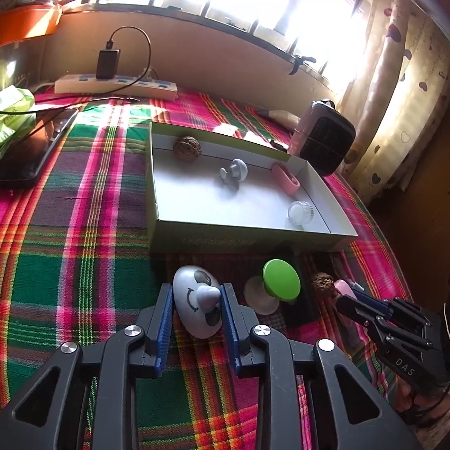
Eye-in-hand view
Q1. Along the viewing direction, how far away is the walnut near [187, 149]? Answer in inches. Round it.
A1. 8

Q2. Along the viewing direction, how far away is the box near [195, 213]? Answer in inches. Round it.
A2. 7

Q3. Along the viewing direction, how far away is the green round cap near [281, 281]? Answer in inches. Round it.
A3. 5

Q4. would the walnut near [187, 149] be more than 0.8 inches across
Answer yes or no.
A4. yes

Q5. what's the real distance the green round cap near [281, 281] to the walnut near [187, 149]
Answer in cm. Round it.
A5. 16

